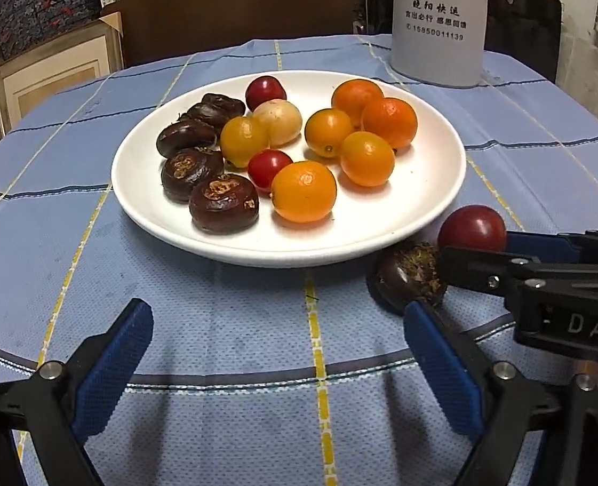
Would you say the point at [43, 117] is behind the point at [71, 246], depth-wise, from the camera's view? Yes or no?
Yes
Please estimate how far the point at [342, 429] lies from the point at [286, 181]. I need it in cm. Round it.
13cm
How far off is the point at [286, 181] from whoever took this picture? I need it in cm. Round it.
17cm
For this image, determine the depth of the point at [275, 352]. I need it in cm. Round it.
15cm
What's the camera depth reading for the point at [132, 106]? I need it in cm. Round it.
37cm
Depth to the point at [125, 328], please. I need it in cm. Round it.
9cm
